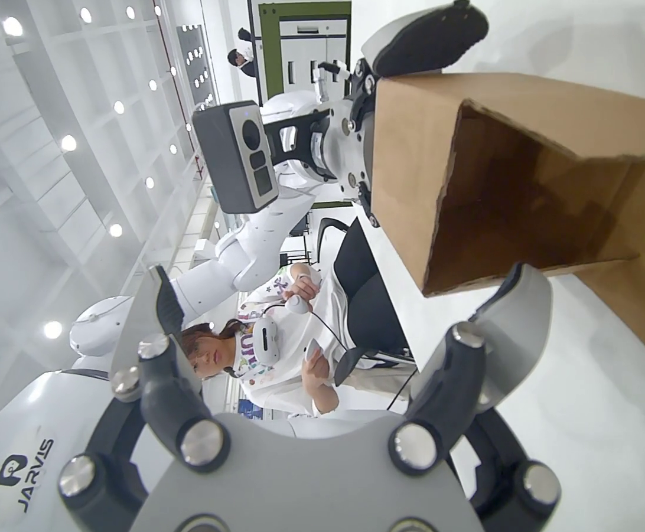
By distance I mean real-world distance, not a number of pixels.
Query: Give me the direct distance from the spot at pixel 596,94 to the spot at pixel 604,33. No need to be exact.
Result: ~3 centimetres
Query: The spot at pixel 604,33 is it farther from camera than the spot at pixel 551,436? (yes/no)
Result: no
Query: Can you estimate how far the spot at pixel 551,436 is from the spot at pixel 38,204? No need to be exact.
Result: ~519 centimetres
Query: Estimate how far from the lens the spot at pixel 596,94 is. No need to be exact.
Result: ~9 centimetres
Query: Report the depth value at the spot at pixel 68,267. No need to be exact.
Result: ~392 centimetres
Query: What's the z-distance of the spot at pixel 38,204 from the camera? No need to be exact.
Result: ~344 centimetres
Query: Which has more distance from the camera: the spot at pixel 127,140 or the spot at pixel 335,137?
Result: the spot at pixel 127,140
